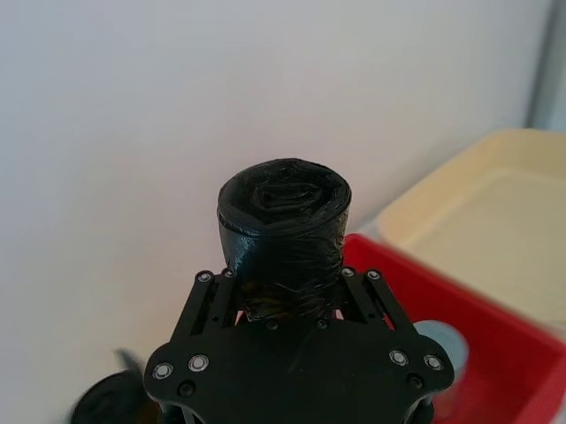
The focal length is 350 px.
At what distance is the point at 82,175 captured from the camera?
1.013ft

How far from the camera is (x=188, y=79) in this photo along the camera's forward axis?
330 mm

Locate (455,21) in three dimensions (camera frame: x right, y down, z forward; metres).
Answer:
(0.246, -0.266, 0.496)

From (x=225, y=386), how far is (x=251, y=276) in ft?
0.155

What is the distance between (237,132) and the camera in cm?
37.4

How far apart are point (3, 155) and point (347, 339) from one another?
0.307 metres

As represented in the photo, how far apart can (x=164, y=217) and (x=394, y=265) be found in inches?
9.66

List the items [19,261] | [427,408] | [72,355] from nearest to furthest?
1. [427,408]
2. [19,261]
3. [72,355]

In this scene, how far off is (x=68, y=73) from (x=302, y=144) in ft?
0.806

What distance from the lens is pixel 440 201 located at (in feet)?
1.700

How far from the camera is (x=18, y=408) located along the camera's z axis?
0.343 m

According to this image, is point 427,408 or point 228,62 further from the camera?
point 228,62

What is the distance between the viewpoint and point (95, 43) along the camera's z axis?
11.09 inches

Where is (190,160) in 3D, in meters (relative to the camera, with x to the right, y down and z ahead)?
(-0.096, -0.047, 0.356)

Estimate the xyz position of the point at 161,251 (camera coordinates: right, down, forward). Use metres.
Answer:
(-0.130, 0.047, 0.368)

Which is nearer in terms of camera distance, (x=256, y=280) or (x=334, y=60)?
(x=256, y=280)

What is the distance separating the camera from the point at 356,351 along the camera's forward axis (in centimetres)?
10.9

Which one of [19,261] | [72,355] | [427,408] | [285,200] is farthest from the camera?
[72,355]

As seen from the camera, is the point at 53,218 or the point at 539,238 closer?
the point at 53,218

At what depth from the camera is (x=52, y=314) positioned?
0.331m

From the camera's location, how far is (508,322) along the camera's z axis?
0.295m

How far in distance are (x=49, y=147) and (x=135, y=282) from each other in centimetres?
15.6

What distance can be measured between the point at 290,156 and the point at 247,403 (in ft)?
1.134
